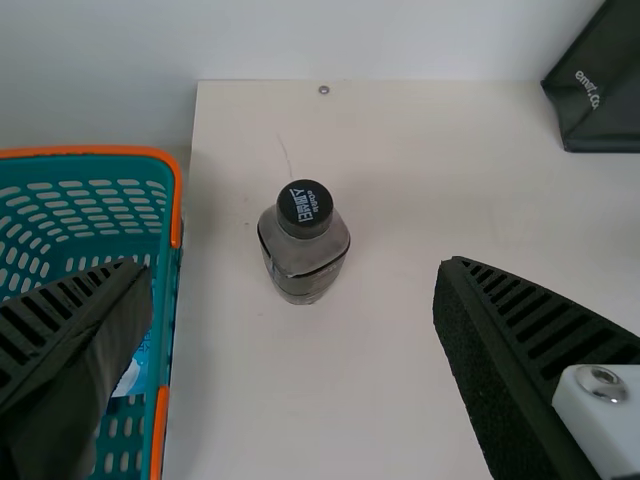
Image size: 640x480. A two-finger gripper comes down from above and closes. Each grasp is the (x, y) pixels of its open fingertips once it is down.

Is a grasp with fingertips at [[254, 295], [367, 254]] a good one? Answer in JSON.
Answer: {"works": false, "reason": "misses"}

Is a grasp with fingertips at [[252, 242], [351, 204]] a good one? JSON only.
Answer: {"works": true}

